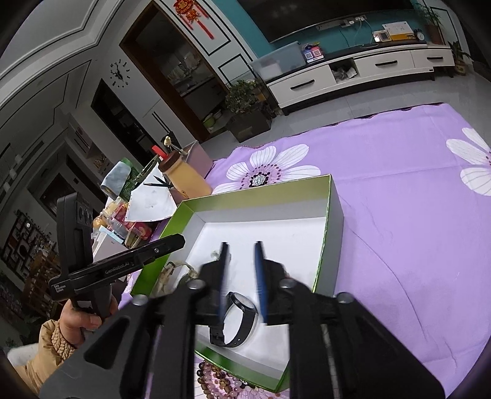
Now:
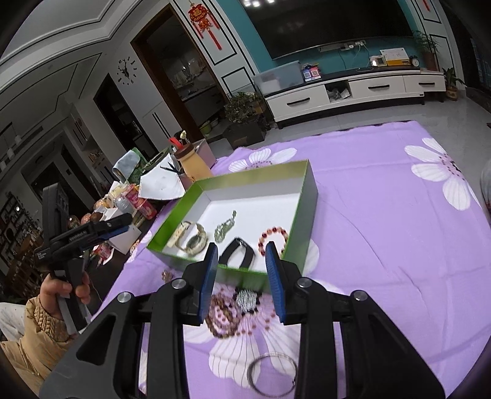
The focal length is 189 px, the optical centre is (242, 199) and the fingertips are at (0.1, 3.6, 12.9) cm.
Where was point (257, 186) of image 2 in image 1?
[261, 208]
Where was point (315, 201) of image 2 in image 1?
[341, 233]
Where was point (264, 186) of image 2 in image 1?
[269, 208]
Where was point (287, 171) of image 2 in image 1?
[301, 189]
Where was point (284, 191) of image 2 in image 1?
[296, 213]
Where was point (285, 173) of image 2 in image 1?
[299, 193]
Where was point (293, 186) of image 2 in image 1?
[309, 208]
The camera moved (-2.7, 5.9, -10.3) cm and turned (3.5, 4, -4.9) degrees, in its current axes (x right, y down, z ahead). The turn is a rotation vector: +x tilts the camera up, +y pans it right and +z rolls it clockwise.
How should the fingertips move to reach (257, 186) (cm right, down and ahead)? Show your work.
In image 1: (261, 208)
Lens distortion: small
Without the rotation = (261, 208) rotated by (-3.5, -4, 4.9) degrees = (246, 221)
Shift in y = 221 − 186 = 35 px
Pixels from centre = 221 − 199 = 22 px
Depth = (focal length × move down − pixels from centre × move ahead) / shift = (189 × 5.9 − 22 × (-10.3)) / 35 = (1115.1 − (-226.6)) / 35 = 1341.7 / 35 = 38.3 cm
Right of the camera ≈ 2.9 cm
Down from the camera ≈ -2.8 cm
Offset = (right, down, depth) − fingertips = (2.9, -2.8, 38.3) − (0.1, 3.6, 12.9) = (2.8, -6.4, 25.4) cm
Between the fingers? no
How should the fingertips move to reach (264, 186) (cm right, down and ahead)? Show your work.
In image 1: (269, 208)
Lens distortion: small
Without the rotation = (269, 208) rotated by (-3.5, -4, 4.9) degrees = (254, 221)
Shift in y = 221 − 186 = 35 px
Pixels from centre = 221 − 199 = 22 px
Depth = (focal length × move down − pixels from centre × move ahead) / shift = (189 × 5.9 − 22 × (-10.3)) / 35 = (1115.1 − (-226.6)) / 35 = 1341.7 / 35 = 38.3 cm
Right of the camera = (x − centre x) × depth / focal length = (264 − 242) × 38.3 / 189 = 4.5 cm
Down from the camera = (y − centre y) × depth / focal length = (186 − 199) × 38.3 / 189 = -2.6 cm
Offset = (right, down, depth) − fingertips = (4.5, -2.6, 38.3) − (0.1, 3.6, 12.9) = (4.4, -6.2, 25.4) cm
Between the fingers? no
